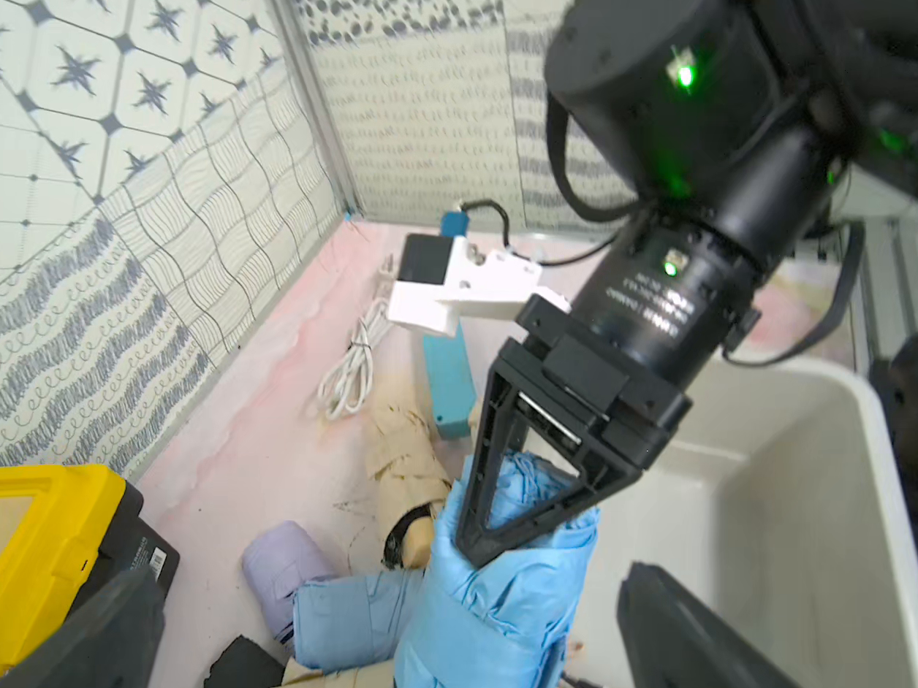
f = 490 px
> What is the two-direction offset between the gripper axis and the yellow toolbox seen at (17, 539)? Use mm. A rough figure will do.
286 millimeters left, then 225 millimeters down
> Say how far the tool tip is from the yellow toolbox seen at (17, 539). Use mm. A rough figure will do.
417 millimeters
